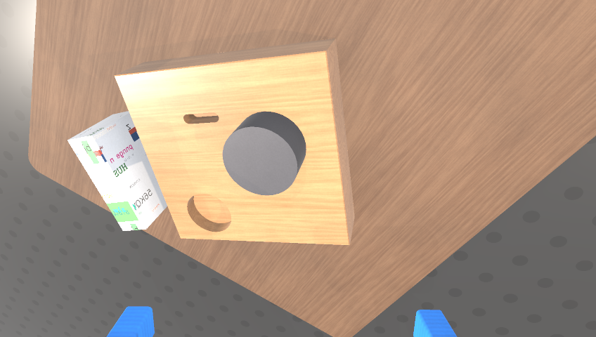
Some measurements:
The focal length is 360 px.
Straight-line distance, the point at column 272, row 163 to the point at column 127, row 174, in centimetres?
10.1 cm
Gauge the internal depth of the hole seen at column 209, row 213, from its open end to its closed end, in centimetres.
0.9 cm
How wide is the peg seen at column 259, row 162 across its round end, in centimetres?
3.7 cm
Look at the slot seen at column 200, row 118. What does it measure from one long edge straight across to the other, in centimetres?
0.5 cm
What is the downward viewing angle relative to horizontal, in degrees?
56 deg
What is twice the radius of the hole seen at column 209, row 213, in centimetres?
2.9 cm
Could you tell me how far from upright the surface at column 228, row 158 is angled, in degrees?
90 deg
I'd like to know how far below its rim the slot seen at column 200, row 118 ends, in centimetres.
1.0 cm
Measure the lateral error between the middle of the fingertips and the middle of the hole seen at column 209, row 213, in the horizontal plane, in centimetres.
7.8 cm
